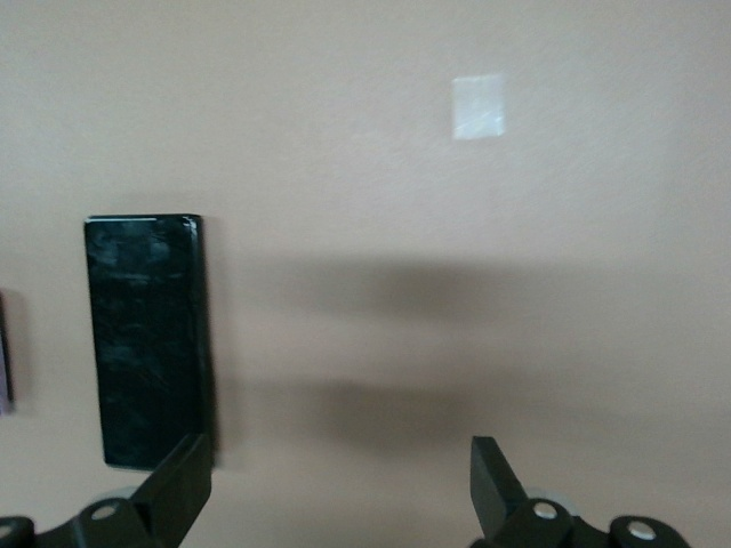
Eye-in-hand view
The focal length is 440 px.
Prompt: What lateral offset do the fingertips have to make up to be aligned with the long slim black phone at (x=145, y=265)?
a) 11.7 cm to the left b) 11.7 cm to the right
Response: a

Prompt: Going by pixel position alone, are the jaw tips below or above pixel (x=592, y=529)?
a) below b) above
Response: b

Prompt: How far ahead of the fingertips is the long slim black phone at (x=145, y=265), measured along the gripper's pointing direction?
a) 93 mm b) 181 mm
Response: a

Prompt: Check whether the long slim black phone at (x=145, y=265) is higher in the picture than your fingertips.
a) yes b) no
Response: a

